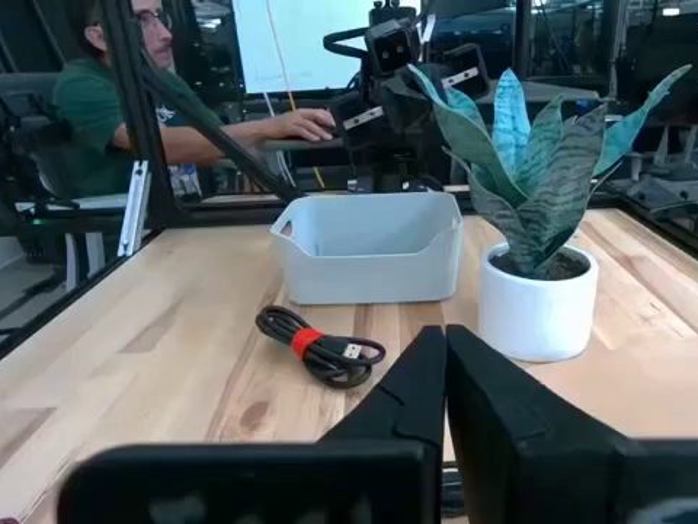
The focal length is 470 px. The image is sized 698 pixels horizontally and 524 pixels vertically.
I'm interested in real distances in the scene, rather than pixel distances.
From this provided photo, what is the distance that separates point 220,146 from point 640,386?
63.1cm

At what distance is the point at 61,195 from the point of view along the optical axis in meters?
0.827

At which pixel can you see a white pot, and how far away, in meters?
[540,303], 0.354 meters

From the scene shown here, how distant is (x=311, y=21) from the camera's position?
3.023 m

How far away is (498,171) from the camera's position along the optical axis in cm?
33.7

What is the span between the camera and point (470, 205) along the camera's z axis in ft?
2.473

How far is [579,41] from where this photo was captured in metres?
3.145

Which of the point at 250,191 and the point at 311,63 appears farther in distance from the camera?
the point at 311,63

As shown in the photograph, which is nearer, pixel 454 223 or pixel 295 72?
pixel 454 223

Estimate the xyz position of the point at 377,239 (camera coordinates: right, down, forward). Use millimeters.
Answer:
(38, -29, 608)

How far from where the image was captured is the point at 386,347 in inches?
16.56

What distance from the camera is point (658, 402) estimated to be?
0.998 feet

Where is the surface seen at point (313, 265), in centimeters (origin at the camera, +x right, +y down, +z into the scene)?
(-3.5, 0.4, 49.1)

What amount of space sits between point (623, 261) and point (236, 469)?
605mm

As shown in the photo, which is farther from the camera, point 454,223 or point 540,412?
point 454,223

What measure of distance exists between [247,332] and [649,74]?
2299 mm

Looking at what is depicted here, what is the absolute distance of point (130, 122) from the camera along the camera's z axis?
0.716 m

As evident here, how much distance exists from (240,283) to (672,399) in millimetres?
447
